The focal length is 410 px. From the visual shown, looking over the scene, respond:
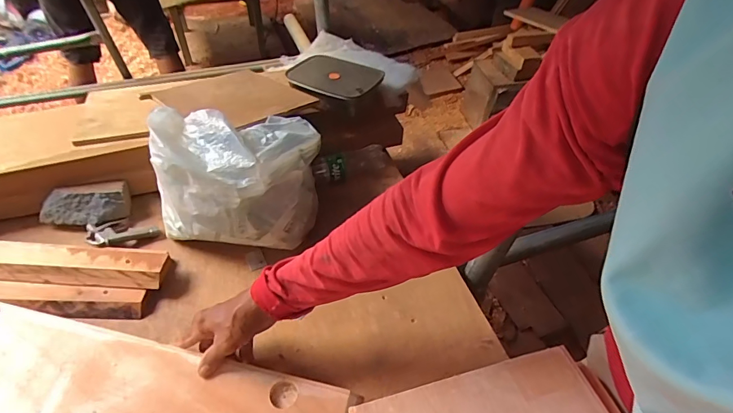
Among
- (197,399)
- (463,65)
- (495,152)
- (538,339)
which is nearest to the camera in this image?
(495,152)

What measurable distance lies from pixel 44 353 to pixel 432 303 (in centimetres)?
54.6

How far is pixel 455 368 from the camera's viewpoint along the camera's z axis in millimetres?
583

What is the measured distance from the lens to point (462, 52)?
2.350 metres

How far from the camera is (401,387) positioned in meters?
0.560

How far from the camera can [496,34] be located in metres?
2.391

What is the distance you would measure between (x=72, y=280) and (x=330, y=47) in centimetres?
89.7

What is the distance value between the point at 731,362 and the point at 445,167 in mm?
246

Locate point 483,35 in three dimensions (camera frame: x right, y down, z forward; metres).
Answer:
(0.685, -1.002, 2.399)

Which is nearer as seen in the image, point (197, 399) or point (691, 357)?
point (691, 357)

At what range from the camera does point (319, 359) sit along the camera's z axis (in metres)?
0.592

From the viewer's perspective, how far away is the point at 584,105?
0.256 meters

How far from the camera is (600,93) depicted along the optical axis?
9.59 inches

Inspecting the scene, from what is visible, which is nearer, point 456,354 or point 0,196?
point 456,354

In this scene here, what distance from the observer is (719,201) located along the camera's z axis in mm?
177

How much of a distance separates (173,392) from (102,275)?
0.244 metres

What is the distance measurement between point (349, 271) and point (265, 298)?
0.115 meters

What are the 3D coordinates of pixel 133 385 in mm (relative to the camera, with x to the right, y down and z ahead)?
(-298, 228, 524)

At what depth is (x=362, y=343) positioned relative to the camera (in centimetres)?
61.5

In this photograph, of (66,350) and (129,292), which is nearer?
(66,350)

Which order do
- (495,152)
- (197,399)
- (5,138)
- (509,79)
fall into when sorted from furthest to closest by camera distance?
(509,79) > (5,138) > (197,399) > (495,152)

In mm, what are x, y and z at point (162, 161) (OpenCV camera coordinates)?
(-303, -67, 609)

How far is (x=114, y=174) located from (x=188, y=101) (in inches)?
7.70
